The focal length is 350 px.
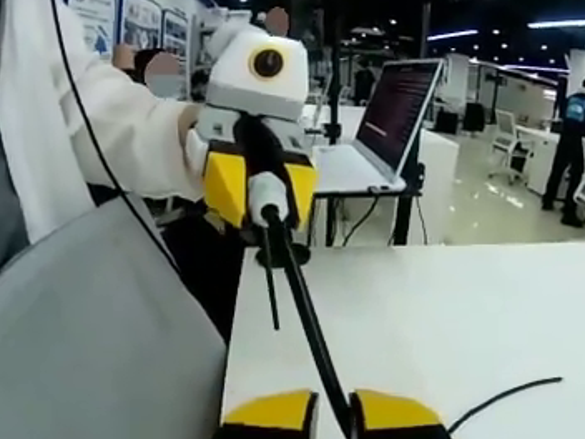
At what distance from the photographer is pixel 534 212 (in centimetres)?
296.6

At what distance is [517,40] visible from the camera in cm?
434.3

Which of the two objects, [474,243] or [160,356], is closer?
[160,356]

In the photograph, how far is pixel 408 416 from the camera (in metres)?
0.081

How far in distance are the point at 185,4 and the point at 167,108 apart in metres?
3.992

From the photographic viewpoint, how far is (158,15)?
277.1cm

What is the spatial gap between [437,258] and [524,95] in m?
5.698

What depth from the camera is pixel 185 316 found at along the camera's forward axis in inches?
15.55

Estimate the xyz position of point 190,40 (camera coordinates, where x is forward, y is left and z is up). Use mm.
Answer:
(3732, 1290, 2150)

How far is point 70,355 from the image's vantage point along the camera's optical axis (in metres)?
0.228

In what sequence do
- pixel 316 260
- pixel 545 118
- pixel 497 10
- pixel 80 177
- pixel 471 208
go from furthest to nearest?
pixel 545 118 > pixel 497 10 > pixel 471 208 > pixel 316 260 > pixel 80 177

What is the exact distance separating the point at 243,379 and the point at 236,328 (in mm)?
99

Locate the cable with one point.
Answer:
(303, 310)

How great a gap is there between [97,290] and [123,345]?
0.057m

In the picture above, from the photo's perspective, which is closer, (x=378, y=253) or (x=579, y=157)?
(x=378, y=253)

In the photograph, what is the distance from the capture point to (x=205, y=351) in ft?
1.322

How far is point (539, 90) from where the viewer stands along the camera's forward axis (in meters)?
4.467

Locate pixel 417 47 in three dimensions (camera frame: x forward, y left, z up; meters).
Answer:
(0.648, -0.255, 0.372)
